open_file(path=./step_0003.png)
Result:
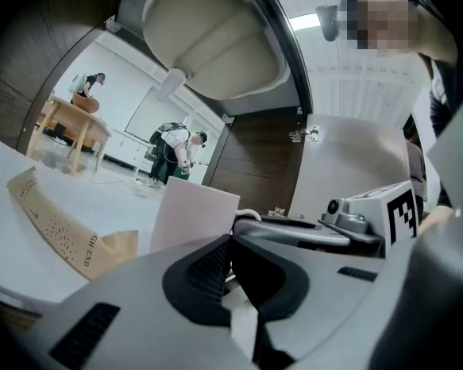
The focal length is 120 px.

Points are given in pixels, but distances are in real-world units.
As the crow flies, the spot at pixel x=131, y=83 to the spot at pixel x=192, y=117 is 7.6 feet.
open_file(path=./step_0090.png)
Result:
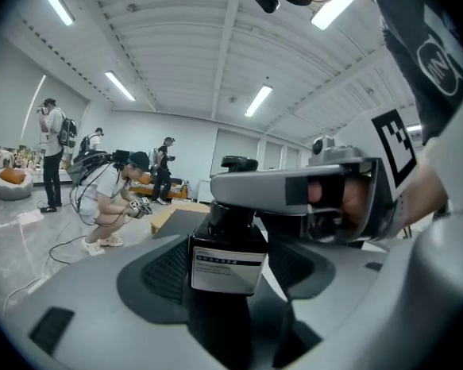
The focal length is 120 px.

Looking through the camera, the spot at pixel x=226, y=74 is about 5.8 feet away.
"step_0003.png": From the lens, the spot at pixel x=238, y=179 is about 1.6 feet away.
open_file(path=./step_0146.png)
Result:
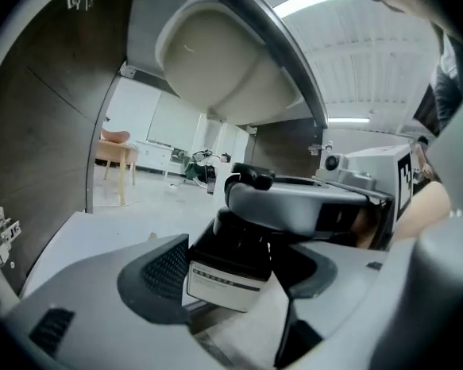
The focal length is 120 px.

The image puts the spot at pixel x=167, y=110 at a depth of 10.2 feet.
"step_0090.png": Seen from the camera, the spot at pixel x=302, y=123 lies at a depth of 9.7 feet.
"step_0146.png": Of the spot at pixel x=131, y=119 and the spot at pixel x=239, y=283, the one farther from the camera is the spot at pixel x=131, y=119.
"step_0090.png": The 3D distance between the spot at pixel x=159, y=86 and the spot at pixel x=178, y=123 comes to 4.5 feet.
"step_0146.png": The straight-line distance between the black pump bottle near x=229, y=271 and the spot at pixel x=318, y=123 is 1.8 feet.
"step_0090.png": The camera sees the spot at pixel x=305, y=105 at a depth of 6.9 feet.
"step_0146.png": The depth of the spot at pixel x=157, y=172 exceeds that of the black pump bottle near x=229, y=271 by 9.7 feet.
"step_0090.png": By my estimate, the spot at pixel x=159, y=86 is 6.9 feet from the camera.
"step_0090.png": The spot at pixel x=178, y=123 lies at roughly 11.2 feet from the camera.
